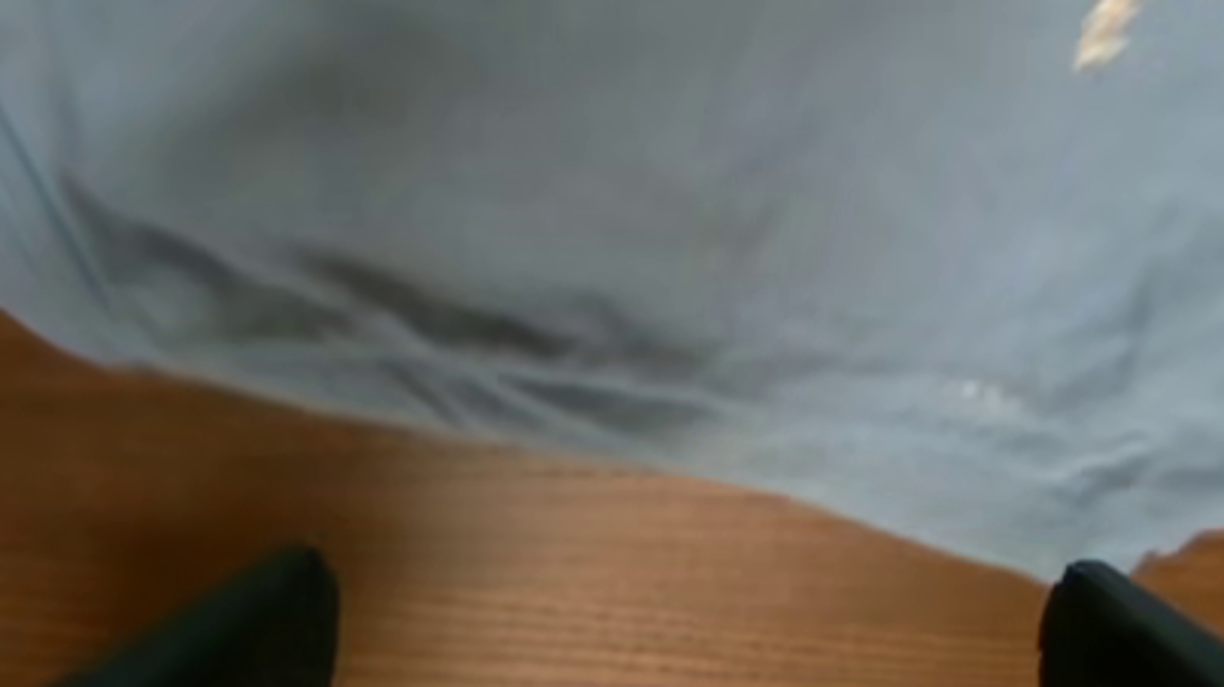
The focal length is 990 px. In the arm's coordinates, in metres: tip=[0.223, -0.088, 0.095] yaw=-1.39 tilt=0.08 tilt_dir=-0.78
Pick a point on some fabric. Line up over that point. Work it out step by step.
Fabric: pixel (924, 110)
Where the gripper would land: (659, 203)
Offset right in the image ≈ 0.050 m
Offset up in the image ≈ 0.018 m
Image right, in the arm's axes = (cos(yaw), sin(yaw)) = (cos(-1.39), sin(-1.39)) = (0.180, -0.984)
Image up, in the arm's axes = (-sin(yaw), cos(yaw)) = (0.984, 0.180)
Move = offset right · image right + offset up · image up = 0.050 · (0.180, -0.984) + 0.018 · (0.984, 0.180) = (0.027, -0.046) m
New position = tip + move = (0.223, -0.088) + (0.027, -0.046) = (0.250, -0.134) m
Distance to move = √(0.027² + (-0.046)²) = 0.053 m
Lined up before moving (within 0.02 m)? 0.053 ≥ 0.02, so no
